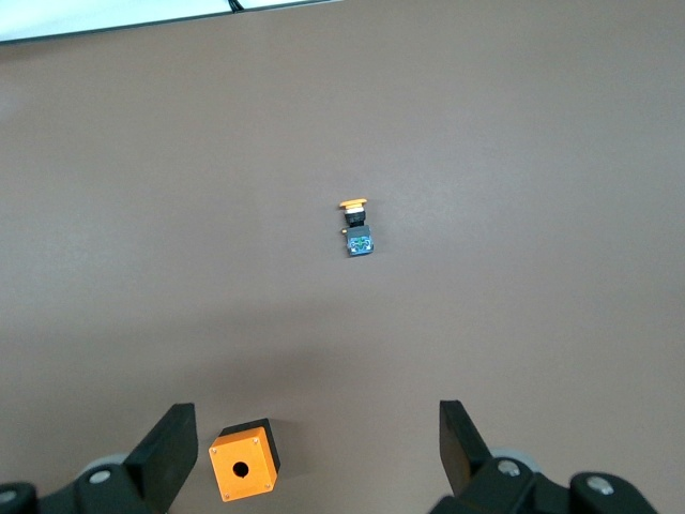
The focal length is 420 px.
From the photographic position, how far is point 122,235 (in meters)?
0.613

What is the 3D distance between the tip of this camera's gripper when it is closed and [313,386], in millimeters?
469

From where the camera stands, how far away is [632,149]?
0.588m

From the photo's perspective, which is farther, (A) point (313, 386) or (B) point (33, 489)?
(A) point (313, 386)

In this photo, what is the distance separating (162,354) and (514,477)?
613mm

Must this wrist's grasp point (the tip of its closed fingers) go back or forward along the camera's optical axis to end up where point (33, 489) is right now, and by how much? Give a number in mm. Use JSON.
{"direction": "back", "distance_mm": 62}

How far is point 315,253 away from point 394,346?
179 millimetres

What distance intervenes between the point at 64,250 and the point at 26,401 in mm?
239

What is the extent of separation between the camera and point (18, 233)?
61.7 centimetres

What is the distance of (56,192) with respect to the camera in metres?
0.613

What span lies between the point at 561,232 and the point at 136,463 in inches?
24.20

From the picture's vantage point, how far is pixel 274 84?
1.964ft

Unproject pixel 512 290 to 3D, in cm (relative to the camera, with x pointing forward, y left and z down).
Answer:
(60.0, -24.3, 4.7)

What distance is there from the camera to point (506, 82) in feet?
1.933

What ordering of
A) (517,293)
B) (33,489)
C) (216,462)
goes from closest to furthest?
(33,489)
(216,462)
(517,293)

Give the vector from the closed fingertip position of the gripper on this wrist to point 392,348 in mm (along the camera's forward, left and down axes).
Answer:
(445, -80, 72)

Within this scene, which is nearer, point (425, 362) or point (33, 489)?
point (33, 489)

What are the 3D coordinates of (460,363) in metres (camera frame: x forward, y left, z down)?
(0.606, -0.170, 0.154)

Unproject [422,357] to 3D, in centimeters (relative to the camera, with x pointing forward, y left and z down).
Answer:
(60.8, -11.3, 14.4)

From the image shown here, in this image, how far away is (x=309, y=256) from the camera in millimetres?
607

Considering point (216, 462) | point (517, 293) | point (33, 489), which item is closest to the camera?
point (33, 489)

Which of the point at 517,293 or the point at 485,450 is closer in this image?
the point at 485,450

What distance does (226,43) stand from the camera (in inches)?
23.56

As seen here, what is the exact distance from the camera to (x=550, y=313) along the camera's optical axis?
600 mm

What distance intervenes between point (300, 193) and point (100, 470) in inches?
20.48

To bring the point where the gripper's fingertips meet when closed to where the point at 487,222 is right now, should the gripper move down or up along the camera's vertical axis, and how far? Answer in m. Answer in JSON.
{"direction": "up", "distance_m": 0.112}

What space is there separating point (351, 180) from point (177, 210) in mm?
261
